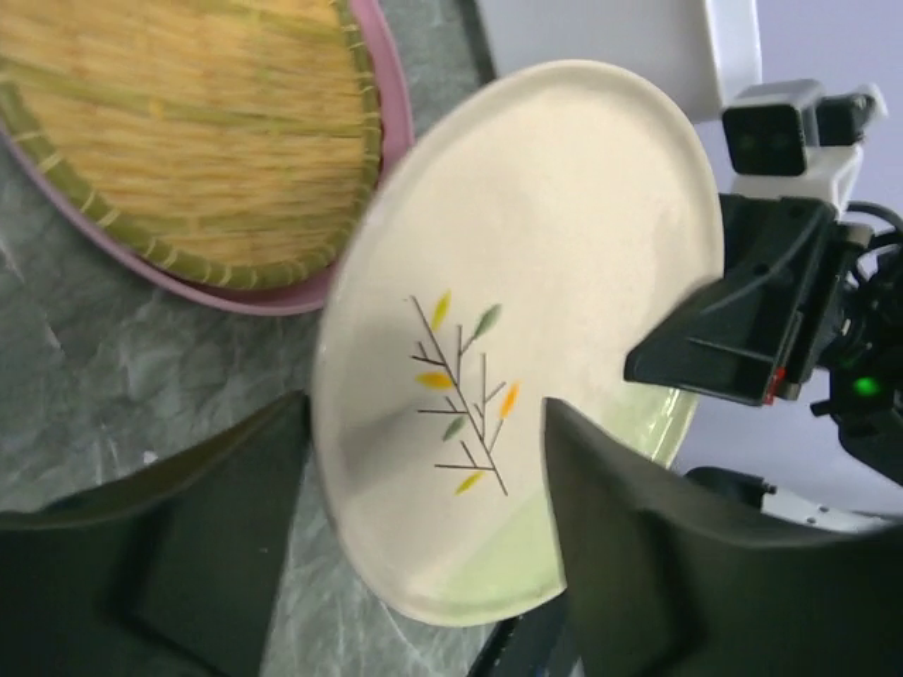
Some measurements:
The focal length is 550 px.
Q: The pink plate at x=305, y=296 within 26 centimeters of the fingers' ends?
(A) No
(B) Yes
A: B
